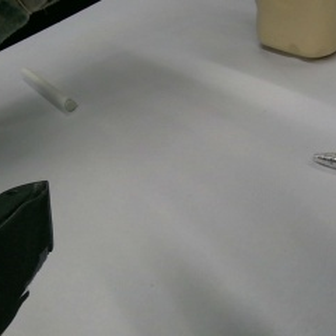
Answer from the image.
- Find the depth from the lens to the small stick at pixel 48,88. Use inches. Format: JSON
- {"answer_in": 13.7}
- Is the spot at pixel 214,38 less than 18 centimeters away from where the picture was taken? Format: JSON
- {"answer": false}
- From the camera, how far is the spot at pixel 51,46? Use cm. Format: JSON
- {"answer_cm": 44.8}
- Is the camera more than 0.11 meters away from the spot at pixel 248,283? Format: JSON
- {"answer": true}
